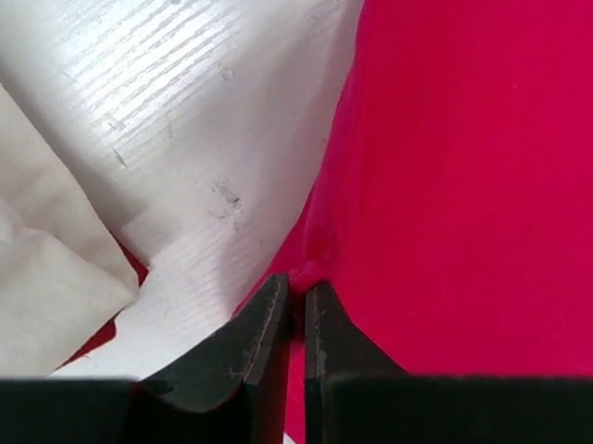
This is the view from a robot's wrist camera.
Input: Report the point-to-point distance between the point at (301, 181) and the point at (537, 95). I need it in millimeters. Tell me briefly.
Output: Roughly 94 mm in a straight line.
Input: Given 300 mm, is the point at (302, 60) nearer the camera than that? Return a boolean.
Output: True
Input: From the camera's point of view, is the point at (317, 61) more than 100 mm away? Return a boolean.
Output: True
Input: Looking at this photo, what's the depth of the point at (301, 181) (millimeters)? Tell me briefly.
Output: The depth is 206 mm.
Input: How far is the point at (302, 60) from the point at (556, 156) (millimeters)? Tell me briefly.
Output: ~105 mm
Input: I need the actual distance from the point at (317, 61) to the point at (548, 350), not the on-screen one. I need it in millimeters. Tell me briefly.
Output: I get 165 mm.
